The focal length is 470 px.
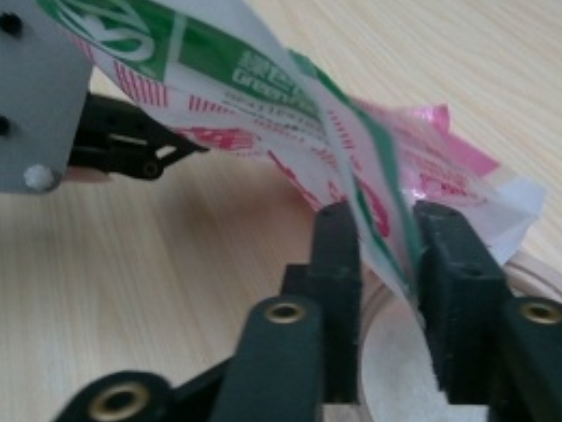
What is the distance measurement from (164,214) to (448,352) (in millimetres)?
228

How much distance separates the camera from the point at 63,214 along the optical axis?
0.290m

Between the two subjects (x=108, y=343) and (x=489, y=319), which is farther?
(x=108, y=343)

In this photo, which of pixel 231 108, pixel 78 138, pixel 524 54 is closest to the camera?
pixel 231 108

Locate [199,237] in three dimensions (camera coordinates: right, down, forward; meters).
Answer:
(-0.044, 0.015, 0.267)

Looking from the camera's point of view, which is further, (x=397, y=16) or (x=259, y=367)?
(x=397, y=16)

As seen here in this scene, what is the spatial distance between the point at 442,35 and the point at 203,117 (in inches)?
12.30

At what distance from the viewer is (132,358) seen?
9.03 inches

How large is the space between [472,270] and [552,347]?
0.058ft

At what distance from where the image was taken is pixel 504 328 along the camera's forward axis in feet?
0.213

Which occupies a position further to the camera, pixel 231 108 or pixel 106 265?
pixel 106 265

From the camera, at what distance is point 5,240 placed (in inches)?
11.18

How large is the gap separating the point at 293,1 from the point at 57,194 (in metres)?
0.249

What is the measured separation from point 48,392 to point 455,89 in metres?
0.295

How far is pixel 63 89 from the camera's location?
11.3 cm

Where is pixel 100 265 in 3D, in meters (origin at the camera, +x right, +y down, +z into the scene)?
(-0.095, 0.030, 0.265)

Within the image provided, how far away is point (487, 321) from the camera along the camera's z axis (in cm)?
7.1

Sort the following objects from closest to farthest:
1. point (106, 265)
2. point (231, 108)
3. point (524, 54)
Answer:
point (231, 108)
point (106, 265)
point (524, 54)

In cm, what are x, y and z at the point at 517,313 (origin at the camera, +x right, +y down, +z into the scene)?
(3.6, 1.5, 6.6)

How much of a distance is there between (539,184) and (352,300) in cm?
23.2

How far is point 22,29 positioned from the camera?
0.106 m

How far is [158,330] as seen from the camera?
0.236 meters

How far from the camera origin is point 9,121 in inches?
4.42
